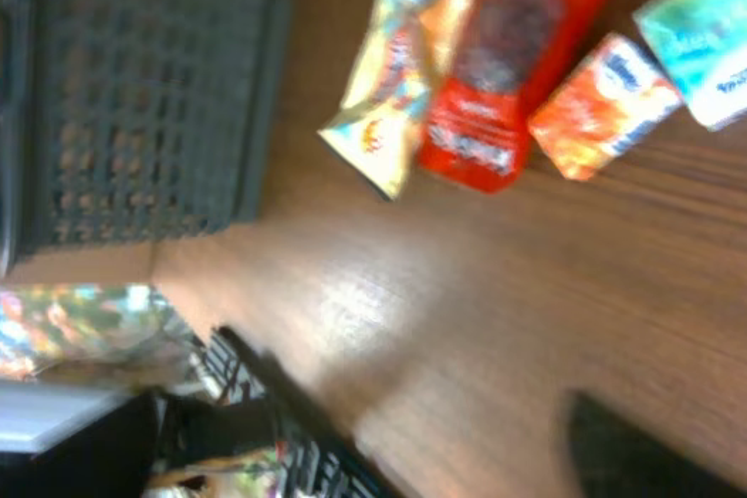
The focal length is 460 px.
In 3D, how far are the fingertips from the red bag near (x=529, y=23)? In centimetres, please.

30.0

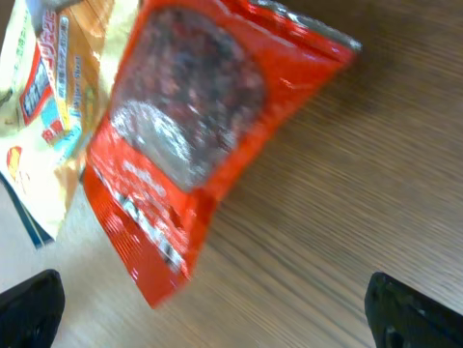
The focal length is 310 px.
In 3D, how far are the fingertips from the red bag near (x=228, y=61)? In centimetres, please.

9.4

